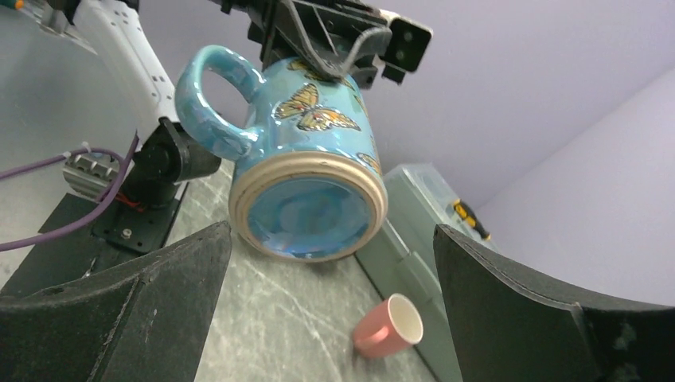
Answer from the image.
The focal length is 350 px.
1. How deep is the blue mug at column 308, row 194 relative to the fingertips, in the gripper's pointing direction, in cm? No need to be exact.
3 cm
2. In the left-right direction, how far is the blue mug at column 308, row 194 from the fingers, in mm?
12 mm left
